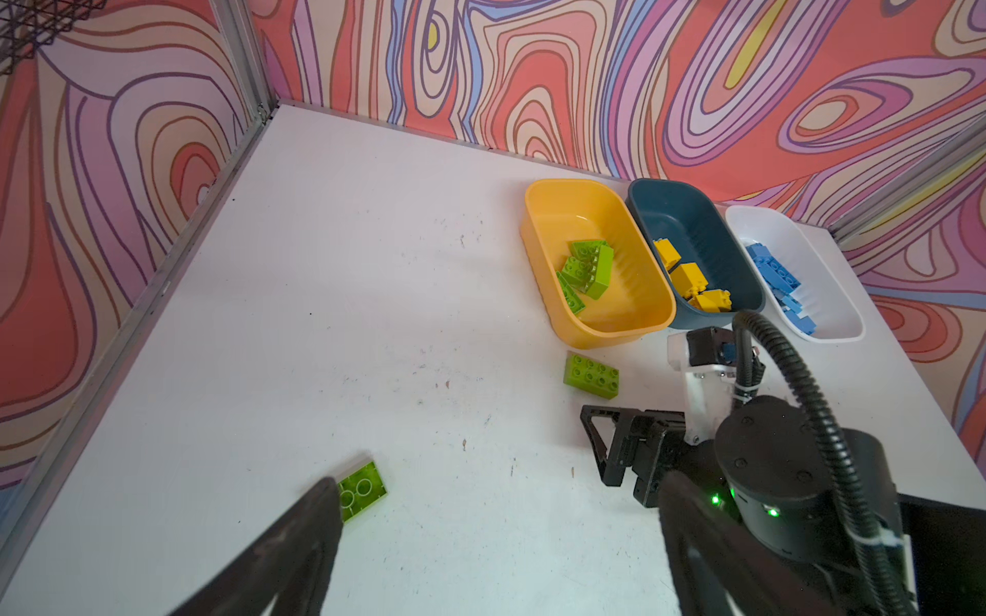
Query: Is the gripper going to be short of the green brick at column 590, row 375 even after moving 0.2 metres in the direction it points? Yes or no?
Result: Yes.
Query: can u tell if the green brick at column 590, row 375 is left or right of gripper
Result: Right.
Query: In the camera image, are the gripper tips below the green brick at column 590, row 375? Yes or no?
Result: Yes.
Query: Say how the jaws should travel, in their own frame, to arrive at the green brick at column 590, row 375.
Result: Right 0.119 metres, down 0.173 metres, forward 0.273 metres.
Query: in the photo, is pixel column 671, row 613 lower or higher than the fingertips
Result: Lower.
